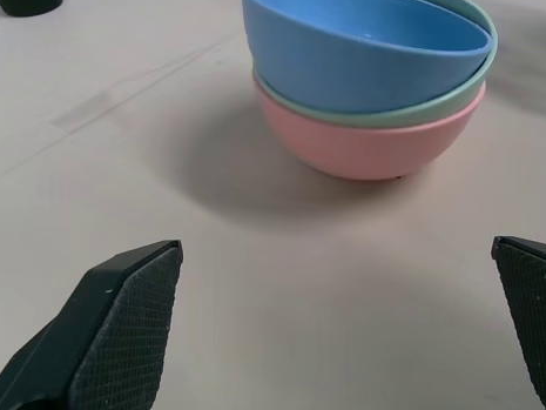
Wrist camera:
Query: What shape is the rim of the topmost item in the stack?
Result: Round
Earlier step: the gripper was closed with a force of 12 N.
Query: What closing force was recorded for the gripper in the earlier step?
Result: The recorded closing force was 12 N.
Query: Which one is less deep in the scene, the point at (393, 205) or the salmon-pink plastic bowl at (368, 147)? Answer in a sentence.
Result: Measured from the camera, the closer of the point at (393, 205) and the salmon-pink plastic bowl at (368, 147) is the salmon-pink plastic bowl at (368, 147).
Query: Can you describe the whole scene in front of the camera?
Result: Three nested bowls, blue, mint green and pink, sit on a pale, smooth surface near the top of the view. Two dark gripper fingers with textured inner pads reach in from the lower left and right edges. Part of a dark object is also visible in the top left corner.
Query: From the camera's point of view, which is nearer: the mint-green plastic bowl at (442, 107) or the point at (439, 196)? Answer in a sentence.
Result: Between the mint-green plastic bowl at (442, 107) and the point at (439, 196), the one that comes first in depth is the mint-green plastic bowl at (442, 107).
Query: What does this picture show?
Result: It shows a stack of colorful bowls on a light surface, seen between the two dark fingers of a gripper.
